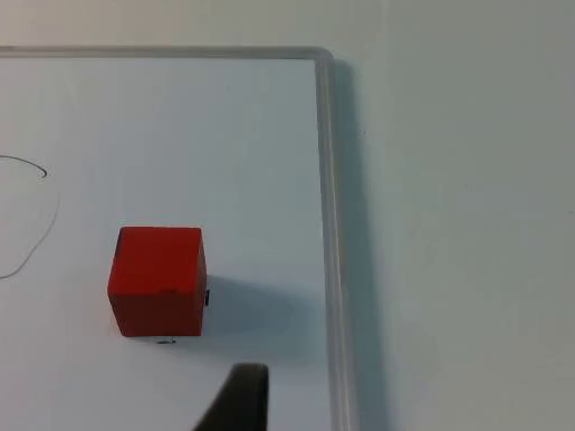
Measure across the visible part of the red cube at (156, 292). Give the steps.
Real size ≈ 6.7 cm
Edges: (156, 227), (156, 335)
Apparent size = 335 - 227 = 108 px
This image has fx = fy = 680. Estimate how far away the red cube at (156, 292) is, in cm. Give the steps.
Distance from the camera = focal length × real size / apparent size = 680 × 6.7 / 108 = 42.2 cm
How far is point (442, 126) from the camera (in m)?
0.57
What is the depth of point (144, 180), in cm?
51.5
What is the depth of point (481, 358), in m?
0.42
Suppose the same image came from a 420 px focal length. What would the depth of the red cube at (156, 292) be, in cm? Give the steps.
Distance from the camera = focal length × real size / apparent size = 420 × 6.7 / 108 = 26.1 cm
